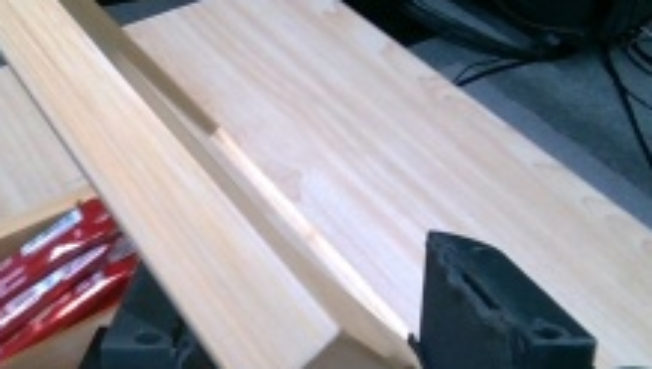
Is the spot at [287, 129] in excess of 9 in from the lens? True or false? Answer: true
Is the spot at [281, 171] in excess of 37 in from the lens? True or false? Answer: false
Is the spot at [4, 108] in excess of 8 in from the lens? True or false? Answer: true
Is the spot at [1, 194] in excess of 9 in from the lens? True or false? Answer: true
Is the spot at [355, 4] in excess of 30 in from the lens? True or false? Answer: true
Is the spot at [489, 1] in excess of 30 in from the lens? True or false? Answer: true
